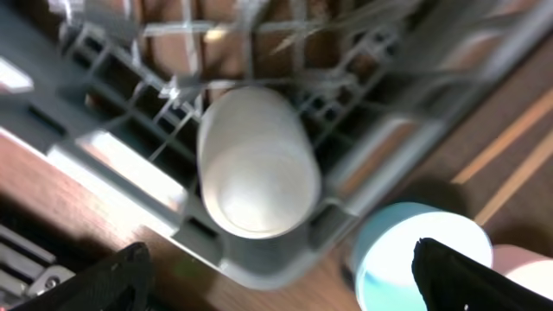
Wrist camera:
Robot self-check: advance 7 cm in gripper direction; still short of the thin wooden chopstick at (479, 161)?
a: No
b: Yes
b
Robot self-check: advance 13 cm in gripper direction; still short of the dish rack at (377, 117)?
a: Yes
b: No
b
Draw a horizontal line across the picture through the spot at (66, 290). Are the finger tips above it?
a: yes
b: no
a
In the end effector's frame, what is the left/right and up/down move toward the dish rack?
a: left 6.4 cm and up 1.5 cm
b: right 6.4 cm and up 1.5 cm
b
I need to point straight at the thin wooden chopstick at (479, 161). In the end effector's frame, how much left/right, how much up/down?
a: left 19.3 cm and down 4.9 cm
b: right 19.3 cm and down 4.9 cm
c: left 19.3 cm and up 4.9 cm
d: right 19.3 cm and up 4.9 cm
b
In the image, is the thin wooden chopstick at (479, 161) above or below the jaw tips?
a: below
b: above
b
